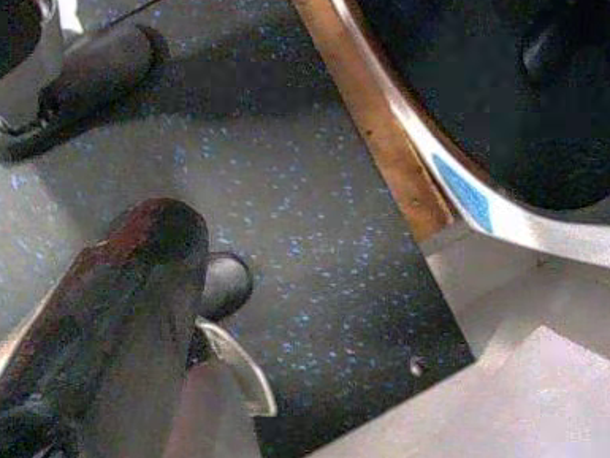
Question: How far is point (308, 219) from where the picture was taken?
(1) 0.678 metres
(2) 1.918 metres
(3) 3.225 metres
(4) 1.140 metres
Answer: 1

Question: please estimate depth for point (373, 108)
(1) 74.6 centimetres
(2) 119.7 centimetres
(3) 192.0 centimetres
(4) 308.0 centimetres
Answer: 1

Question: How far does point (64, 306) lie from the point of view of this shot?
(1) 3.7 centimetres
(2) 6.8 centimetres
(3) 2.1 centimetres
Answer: 2

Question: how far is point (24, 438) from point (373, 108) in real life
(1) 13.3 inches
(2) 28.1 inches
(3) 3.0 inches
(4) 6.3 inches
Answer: 2

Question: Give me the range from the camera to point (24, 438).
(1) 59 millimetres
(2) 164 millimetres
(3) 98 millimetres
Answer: 1

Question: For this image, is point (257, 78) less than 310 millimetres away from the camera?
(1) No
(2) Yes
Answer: 1

